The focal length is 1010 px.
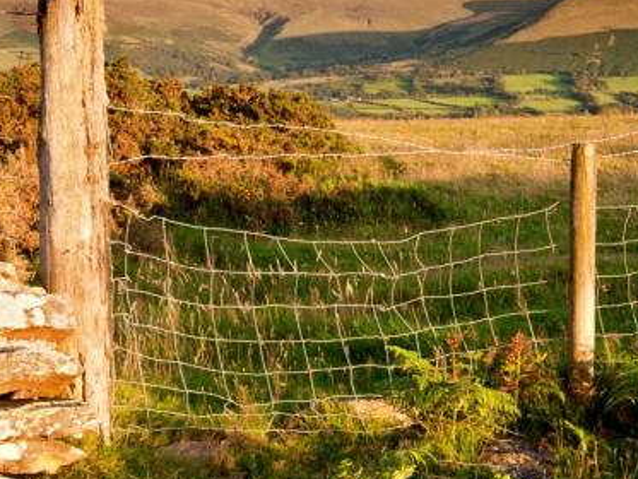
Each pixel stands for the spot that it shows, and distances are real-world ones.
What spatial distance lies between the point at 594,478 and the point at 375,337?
2.81 metres

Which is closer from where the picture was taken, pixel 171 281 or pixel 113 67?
pixel 171 281

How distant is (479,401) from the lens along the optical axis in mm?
6961

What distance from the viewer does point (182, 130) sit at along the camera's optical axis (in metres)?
17.6

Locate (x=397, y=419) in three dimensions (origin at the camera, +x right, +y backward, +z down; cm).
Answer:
(56, -716, 125)

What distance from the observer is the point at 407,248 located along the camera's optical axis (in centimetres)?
1378

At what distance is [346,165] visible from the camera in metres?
18.8

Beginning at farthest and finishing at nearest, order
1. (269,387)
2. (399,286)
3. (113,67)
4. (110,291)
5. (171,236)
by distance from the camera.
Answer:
(113,67) → (171,236) → (399,286) → (269,387) → (110,291)

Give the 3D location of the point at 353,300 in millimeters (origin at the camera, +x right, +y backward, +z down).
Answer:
(385, -11117, 651)

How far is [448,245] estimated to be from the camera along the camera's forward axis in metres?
13.0

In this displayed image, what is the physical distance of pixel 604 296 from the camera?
10.7m

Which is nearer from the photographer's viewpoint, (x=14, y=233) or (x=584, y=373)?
(x=584, y=373)

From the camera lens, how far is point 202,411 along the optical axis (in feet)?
25.5

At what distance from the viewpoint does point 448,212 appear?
16.2m

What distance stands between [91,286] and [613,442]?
3.69m

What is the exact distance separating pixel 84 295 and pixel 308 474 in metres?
1.93

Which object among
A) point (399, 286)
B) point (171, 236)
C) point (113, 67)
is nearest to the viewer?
point (399, 286)

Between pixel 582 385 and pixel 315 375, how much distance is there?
247cm

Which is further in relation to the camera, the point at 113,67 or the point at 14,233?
the point at 113,67

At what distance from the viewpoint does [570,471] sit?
6383 mm

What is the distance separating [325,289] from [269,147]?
23.0ft

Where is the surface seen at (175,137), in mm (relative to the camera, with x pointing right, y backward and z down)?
(-2449, -17354, -1761)

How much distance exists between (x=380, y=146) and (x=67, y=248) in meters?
20.1
